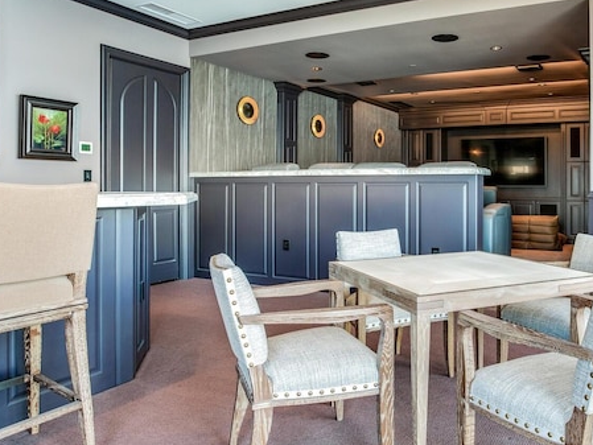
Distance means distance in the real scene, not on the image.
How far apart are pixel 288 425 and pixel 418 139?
9.63 metres

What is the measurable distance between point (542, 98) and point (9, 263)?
32.7 ft

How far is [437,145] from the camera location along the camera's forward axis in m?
11.1

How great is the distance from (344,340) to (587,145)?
9315 mm

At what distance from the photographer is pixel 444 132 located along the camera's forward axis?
11103mm

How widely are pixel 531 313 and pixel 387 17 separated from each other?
347 centimetres

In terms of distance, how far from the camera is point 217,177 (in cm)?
629

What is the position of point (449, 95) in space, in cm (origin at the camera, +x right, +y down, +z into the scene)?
(280, -231, 1006)

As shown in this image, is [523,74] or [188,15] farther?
[523,74]

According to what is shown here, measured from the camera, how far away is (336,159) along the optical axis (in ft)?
30.0

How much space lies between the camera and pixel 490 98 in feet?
33.6

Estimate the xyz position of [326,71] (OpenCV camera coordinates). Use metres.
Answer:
(0.40, -1.90, 7.14)

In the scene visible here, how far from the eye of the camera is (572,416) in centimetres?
133

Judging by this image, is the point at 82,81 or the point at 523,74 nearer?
the point at 82,81

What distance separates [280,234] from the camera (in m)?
5.84

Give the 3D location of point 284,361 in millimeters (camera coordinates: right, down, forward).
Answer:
(-38, 457, 1811)

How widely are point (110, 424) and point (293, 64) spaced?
202 inches

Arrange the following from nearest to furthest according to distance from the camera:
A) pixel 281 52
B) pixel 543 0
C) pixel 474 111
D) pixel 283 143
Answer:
pixel 543 0 → pixel 281 52 → pixel 283 143 → pixel 474 111

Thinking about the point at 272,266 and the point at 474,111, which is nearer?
the point at 272,266

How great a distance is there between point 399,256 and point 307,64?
173 inches

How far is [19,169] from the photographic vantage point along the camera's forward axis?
4764mm

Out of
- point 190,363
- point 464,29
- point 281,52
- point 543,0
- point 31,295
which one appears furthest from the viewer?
point 281,52

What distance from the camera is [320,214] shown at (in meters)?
5.55
